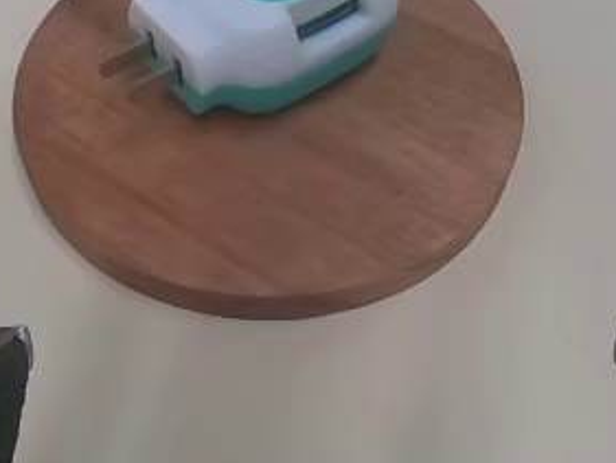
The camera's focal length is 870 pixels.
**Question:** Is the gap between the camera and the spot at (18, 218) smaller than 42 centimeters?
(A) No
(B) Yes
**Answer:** (B)

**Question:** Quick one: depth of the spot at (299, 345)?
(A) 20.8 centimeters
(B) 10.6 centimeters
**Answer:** (A)

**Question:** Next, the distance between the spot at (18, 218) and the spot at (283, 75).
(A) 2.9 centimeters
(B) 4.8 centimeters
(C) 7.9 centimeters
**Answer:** (C)

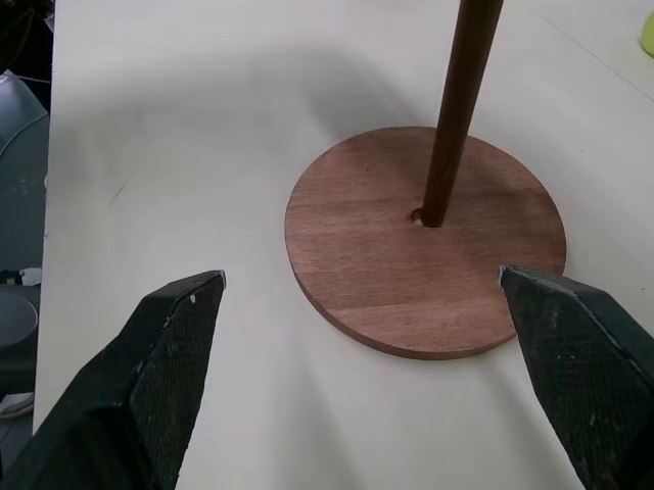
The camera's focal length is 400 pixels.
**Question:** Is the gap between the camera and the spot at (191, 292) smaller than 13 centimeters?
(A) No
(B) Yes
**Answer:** (B)

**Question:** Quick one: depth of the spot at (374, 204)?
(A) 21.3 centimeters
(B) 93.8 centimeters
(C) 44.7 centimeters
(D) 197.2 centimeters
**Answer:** (A)

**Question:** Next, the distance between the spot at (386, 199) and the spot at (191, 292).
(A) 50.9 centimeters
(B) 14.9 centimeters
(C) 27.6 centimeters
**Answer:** (B)

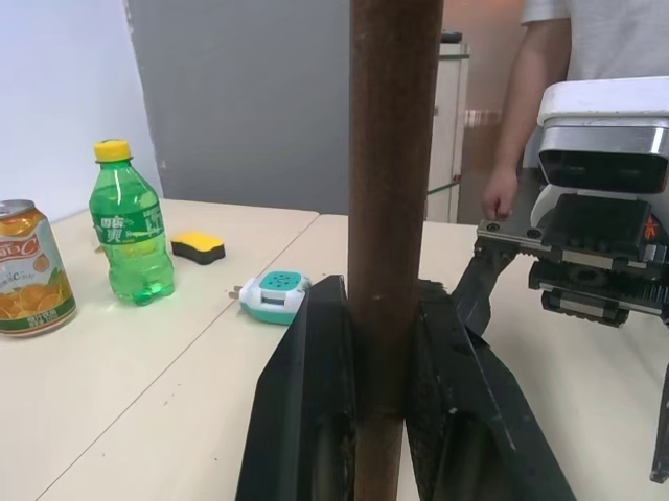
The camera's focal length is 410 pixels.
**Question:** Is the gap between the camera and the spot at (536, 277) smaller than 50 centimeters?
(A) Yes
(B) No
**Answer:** (A)

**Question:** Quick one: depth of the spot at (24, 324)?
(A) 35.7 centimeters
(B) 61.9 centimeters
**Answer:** (A)

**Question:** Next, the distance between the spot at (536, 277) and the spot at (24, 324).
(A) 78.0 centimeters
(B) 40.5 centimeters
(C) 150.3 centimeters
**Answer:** (B)

